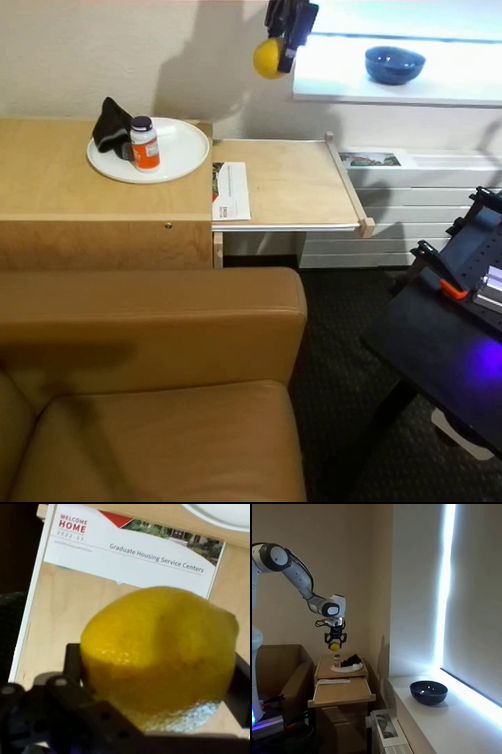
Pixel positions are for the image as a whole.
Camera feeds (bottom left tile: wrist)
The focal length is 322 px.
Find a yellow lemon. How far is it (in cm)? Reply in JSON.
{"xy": [158, 641], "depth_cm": 13.2}
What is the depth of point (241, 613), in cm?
43.3
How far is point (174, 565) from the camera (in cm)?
42.5
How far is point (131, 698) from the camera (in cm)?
13.1
